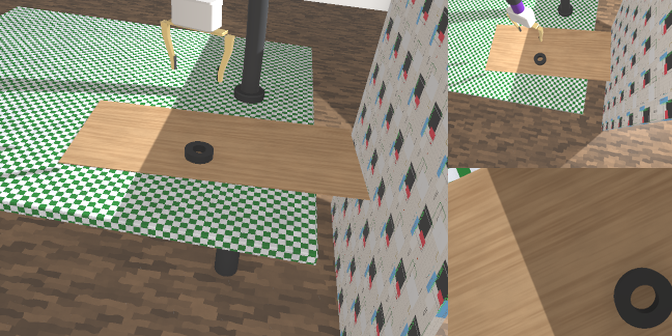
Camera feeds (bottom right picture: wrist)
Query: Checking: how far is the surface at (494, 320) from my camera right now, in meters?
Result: Around 0.349 meters.
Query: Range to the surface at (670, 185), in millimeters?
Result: Close to 318 millimeters.
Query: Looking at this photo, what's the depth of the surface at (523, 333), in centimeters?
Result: Looks like 34.7 centimeters.
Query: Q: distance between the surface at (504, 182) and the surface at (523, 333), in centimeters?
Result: The distance is about 17.7 centimeters.
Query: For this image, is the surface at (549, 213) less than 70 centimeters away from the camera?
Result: yes
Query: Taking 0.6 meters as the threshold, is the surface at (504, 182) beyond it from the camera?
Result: no
